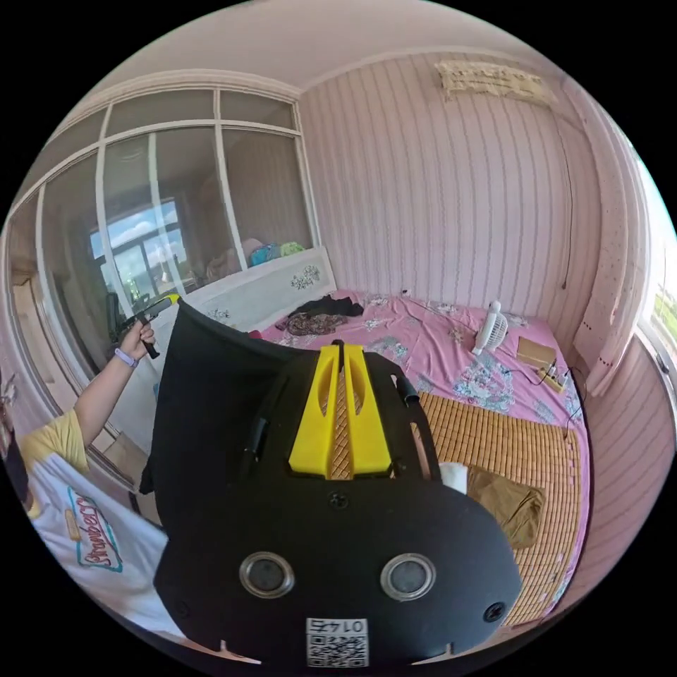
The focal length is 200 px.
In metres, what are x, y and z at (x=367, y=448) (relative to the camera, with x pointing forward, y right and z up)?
(0.063, 0.010, -0.036)

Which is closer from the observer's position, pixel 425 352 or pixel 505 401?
pixel 505 401

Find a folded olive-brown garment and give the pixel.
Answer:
[510, 501]

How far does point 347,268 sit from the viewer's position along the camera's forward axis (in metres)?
2.08

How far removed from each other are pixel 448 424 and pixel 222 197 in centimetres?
202.5

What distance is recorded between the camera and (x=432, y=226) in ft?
4.54

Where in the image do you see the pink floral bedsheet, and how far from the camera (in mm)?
(429,338), 1228 mm

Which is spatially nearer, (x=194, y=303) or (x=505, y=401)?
(x=505, y=401)

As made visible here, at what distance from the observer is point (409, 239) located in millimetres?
1562

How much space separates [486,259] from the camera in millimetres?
1256

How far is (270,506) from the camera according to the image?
1.63 inches

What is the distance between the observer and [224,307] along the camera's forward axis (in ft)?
4.27

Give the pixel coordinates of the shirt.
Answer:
(204,416)

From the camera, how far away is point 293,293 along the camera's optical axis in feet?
5.86

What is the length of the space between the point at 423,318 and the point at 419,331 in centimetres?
20.2

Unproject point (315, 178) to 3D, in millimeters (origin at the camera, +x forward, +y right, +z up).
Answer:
(1610, -236, 1710)

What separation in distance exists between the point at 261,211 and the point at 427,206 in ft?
6.24

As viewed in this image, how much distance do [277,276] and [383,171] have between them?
1.33 m

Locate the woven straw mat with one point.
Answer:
(508,451)

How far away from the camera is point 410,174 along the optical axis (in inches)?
47.15

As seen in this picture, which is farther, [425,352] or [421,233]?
[421,233]

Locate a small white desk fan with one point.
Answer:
(491,328)
